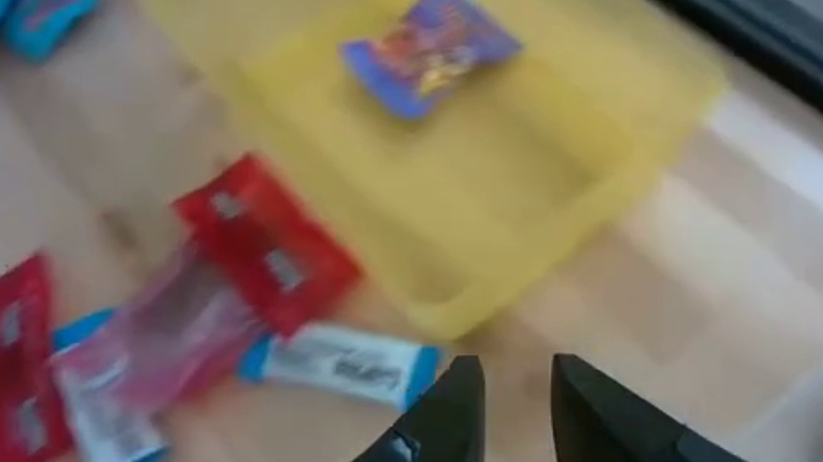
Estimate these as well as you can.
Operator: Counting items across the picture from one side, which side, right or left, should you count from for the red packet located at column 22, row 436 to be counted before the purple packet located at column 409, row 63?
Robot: left
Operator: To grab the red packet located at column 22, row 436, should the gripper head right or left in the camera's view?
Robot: left
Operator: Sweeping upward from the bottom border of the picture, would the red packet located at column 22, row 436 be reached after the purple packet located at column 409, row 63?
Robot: no
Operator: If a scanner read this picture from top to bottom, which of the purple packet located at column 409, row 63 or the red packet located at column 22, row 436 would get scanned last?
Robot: the red packet
